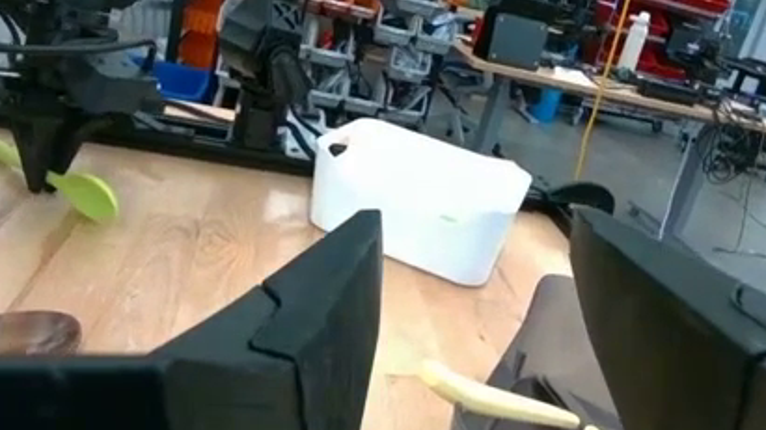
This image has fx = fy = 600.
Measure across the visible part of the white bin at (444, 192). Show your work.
Real span ~ 18.2 cm
Edges: (317, 157), (506, 231)
Span in the image = sqrt((506 - 317)**2 + (231 - 157)**2) = 203 px
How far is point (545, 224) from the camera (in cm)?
72.1
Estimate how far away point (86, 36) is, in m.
0.461
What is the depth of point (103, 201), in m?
0.484
